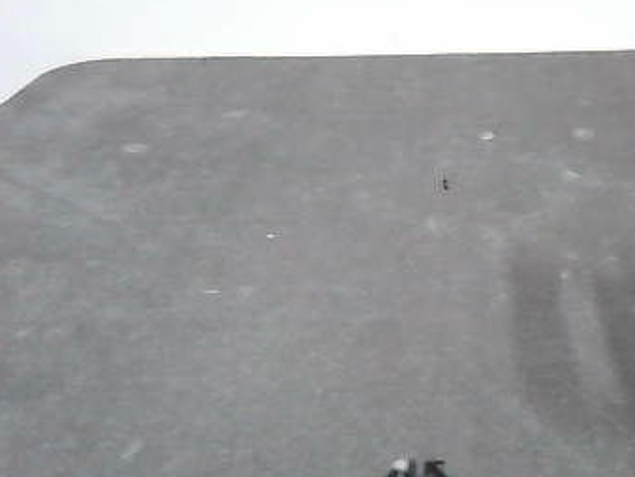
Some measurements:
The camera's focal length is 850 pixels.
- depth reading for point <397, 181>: 0.53 meters
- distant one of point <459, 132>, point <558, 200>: point <459, 132>
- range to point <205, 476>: 0.31 meters
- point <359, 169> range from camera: 0.55 meters
